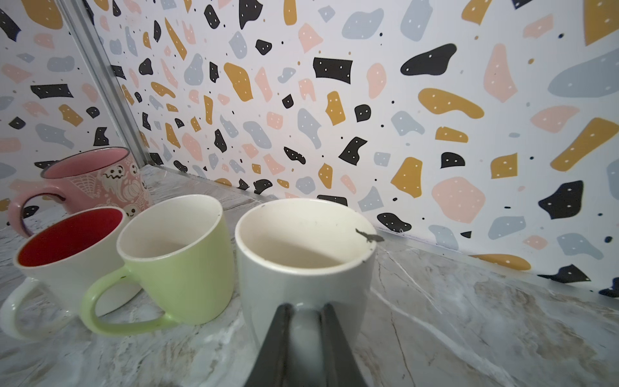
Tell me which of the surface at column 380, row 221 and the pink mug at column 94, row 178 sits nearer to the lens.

the pink mug at column 94, row 178

